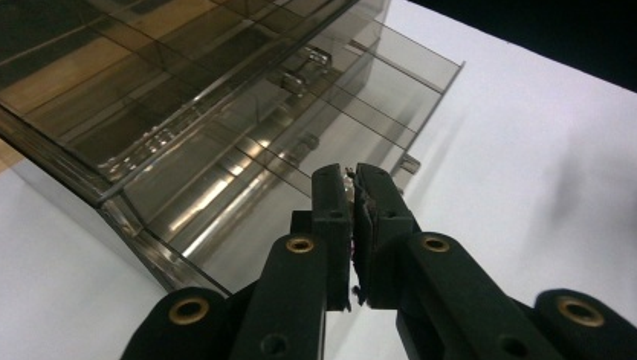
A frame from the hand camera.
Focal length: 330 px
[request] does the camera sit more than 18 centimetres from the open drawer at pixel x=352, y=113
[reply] yes
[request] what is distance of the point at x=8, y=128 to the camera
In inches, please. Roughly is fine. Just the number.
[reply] 4
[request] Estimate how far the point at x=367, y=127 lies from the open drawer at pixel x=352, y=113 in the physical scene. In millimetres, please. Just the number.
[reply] 19
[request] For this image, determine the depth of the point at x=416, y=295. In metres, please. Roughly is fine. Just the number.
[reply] 0.07
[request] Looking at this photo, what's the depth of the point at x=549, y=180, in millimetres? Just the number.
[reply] 270
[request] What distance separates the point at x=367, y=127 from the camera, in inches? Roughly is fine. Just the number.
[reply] 11
